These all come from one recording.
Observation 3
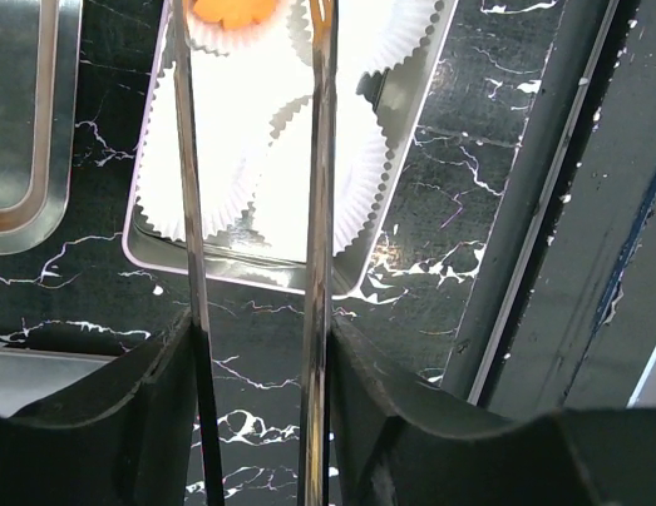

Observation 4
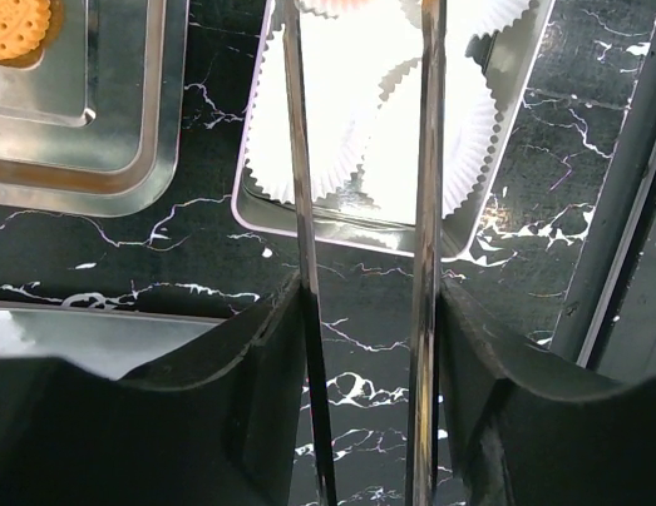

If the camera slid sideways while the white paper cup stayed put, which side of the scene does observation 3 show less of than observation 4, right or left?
Left

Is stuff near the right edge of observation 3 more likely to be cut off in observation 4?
Yes

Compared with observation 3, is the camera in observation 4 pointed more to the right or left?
Left

